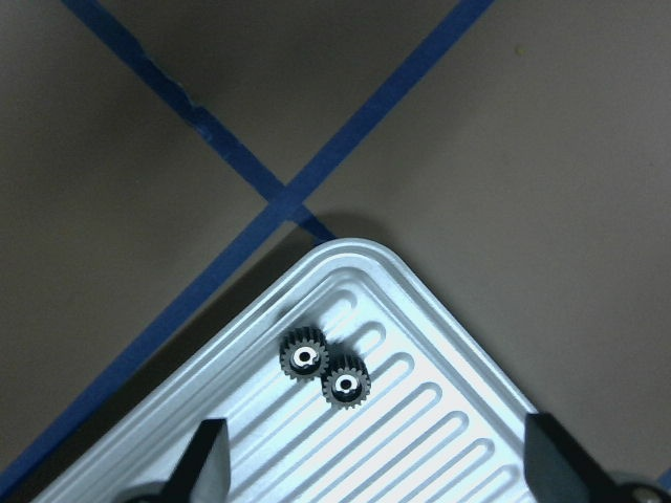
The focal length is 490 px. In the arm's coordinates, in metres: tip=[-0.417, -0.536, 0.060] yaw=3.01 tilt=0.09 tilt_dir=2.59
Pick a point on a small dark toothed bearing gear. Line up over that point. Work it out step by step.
Small dark toothed bearing gear: at (304, 351)
Spot straight below the gripper: (356, 369)
Error right in the picture ≈ -0.021 m
Error up in the picture ≈ 0.009 m
Picture right, in the arm's axes = (cos(yaw), sin(yaw)) = (cos(3.01), sin(3.01)) = (-0.991, 0.131)
Picture up, in the arm's axes = (-sin(yaw), cos(yaw)) = (-0.131, -0.991)
Move = error right × picture right + error up × picture up = -0.021 × (-0.991, 0.131) + 0.009 × (-0.131, -0.991) = (0.020, -0.012) m
Goal = tip + move = (-0.417, -0.536) + (0.020, -0.012) = (-0.397, -0.548) m
Distance to move = √(0.020² + (-0.012)²) = 0.023 m
Lined up before the move (within 0.02 m)? 0.023 ≥ 0.02, so no
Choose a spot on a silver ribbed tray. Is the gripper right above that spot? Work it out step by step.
Silver ribbed tray: at (436, 432)
Spot straight below the gripper: (356, 369)
Error right in the picture ≈ 0.038 m
Error up in the picture ≈ -0.037 m
Picture right, in the arm's axes = (cos(yaw), sin(yaw)) = (cos(3.01), sin(3.01)) = (-0.991, 0.131)
Picture up, in the arm's axes = (-sin(yaw), cos(yaw)) = (-0.131, -0.991)
Move = error right × picture right + error up × picture up = 0.038 × (-0.991, 0.131) + (-0.037) × (-0.131, -0.991) = (-0.033, 0.042) m
Goal = tip + move = (-0.417, -0.536) + (-0.033, 0.042) = (-0.450, -0.494) m
Distance to move = √((-0.033)² + 0.042²) = 0.053 m
Lined up (within 0.02 m)? 0.053 ≥ 0.02, so no
